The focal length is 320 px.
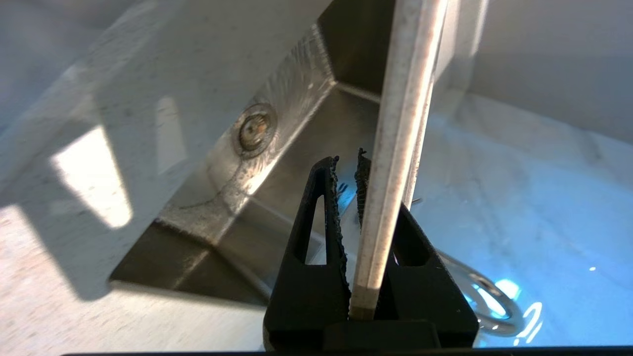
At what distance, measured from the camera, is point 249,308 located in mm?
468

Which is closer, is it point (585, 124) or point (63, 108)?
point (63, 108)

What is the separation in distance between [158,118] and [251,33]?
0.097 m

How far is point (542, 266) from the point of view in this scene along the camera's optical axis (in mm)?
600

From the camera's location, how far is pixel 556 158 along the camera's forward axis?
2.209 feet

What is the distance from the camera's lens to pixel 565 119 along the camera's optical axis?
0.690m

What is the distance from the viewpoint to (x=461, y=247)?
65.5cm

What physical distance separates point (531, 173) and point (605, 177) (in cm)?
12.8

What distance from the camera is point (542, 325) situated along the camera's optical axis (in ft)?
1.853

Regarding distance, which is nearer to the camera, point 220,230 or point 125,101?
point 125,101

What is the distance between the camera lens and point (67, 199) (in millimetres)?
194

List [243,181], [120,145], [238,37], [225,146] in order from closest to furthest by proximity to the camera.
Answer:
[120,145] < [238,37] < [225,146] < [243,181]

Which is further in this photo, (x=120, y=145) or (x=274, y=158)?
(x=274, y=158)

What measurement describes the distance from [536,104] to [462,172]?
0.745 feet

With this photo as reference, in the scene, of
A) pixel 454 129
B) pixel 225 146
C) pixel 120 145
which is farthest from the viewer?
pixel 454 129

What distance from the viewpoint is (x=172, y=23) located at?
19.9 centimetres

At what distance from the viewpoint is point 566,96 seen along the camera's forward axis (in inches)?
25.66

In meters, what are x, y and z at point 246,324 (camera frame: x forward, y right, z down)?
(0.476, -0.103, 0.218)

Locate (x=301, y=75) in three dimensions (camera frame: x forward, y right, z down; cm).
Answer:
(67.3, -2.8, -21.7)

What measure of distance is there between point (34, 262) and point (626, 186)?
0.886 meters

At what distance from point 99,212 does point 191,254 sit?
432mm

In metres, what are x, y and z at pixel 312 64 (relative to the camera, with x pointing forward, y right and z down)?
(0.683, -0.006, -0.243)

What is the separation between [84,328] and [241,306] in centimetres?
22.0
